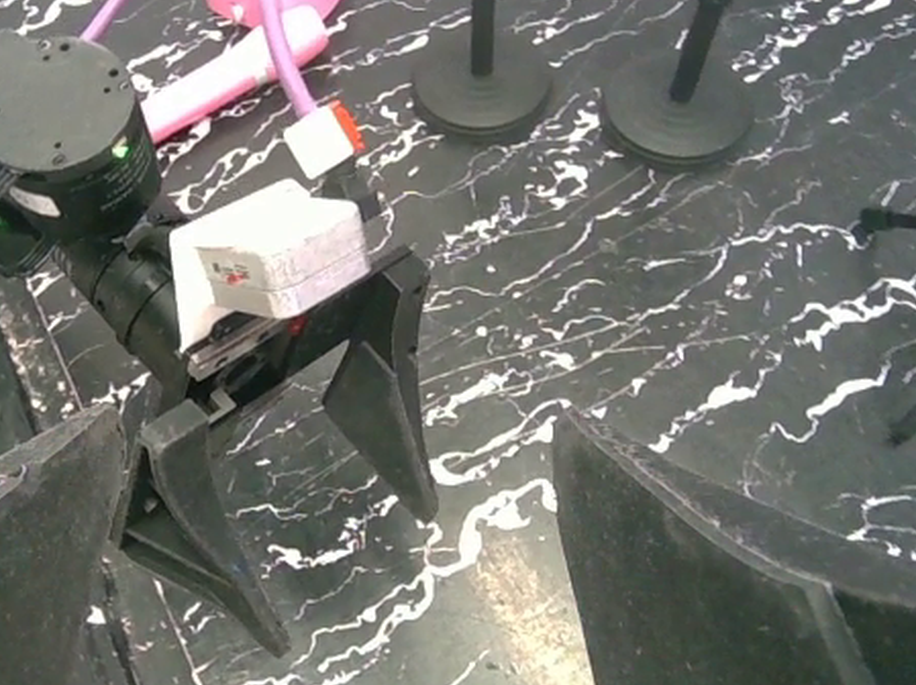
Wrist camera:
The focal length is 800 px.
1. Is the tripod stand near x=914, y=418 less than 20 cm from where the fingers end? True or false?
false
